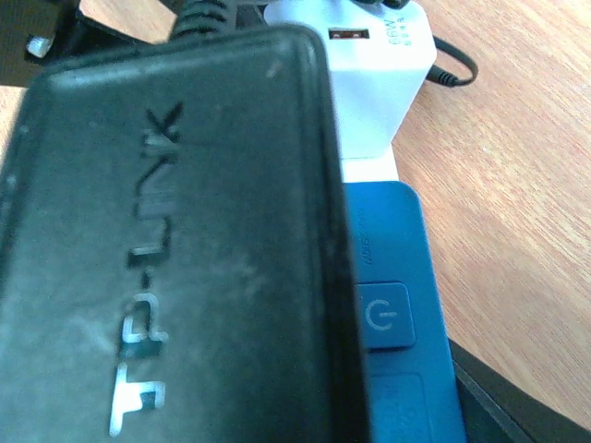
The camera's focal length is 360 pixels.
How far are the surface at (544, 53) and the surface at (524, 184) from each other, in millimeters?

Taking depth into account, the surface at (544, 53) and the surface at (524, 184) are 92 millimeters apart.

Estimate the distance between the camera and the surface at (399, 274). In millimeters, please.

The surface at (399, 274) sits 72 millimeters from the camera.

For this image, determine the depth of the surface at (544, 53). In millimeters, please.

The distance from the camera to the surface at (544, 53) is 211 millimeters.

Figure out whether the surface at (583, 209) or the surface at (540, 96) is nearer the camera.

In the depth comparison of the surface at (540, 96) and the surface at (583, 209), the closer one is the surface at (583, 209).

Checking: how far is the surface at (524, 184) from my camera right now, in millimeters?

The surface at (524, 184) is at a depth of 178 millimeters.

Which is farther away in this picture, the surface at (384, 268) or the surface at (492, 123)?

Between the surface at (492, 123) and the surface at (384, 268), the one that lies farther from the camera is the surface at (492, 123).

